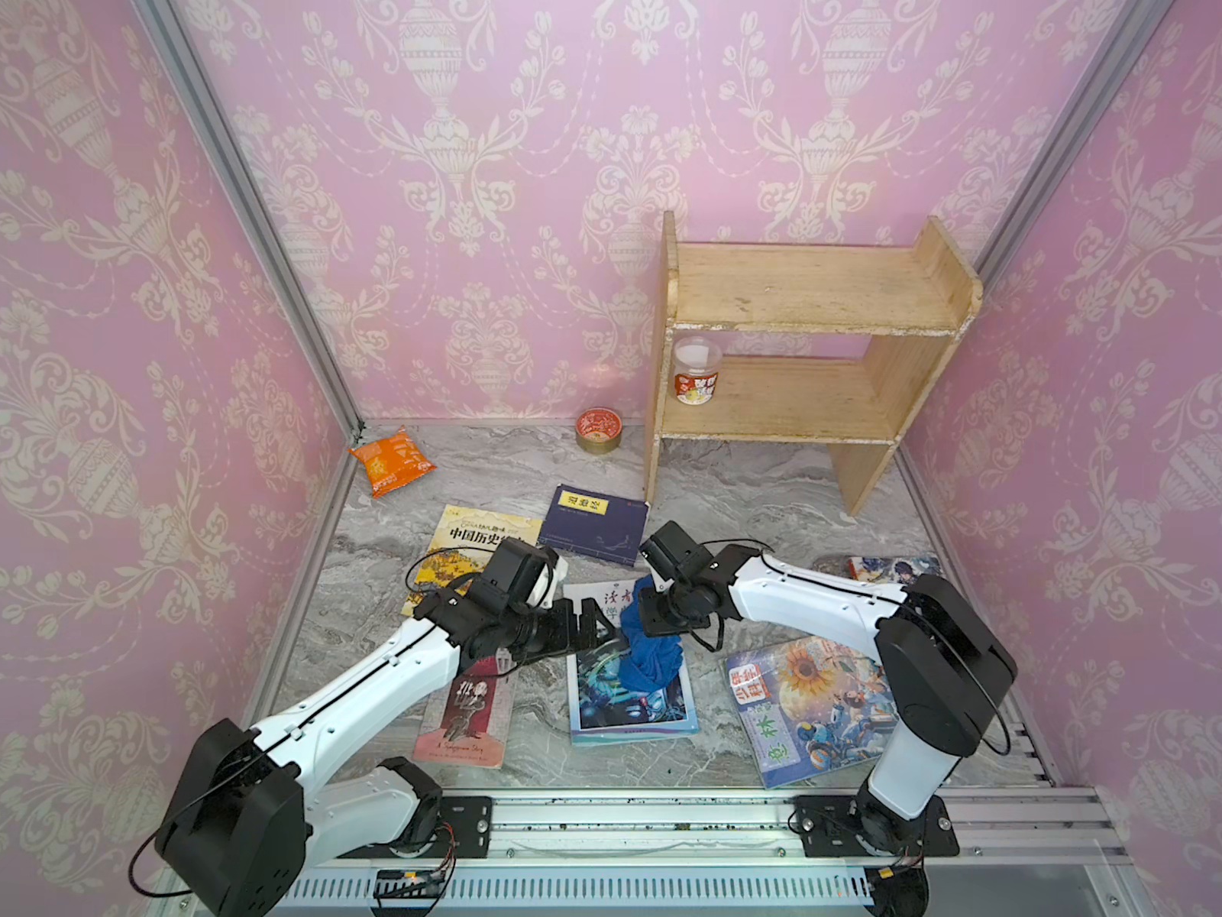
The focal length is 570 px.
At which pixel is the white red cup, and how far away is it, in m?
(697, 361), 0.945 m
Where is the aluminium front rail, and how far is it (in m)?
(649, 854), 0.729 m
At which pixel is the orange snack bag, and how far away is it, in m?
(392, 462), 1.117 m
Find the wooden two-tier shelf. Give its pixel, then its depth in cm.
(913, 302), 79.1 cm
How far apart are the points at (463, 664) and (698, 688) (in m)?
0.430
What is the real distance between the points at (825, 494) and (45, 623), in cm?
115.0
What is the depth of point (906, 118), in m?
0.815
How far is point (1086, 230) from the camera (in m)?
0.807
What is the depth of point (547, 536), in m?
1.037
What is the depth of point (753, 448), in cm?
119.4
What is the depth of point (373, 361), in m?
1.159
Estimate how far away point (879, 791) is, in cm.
63.4
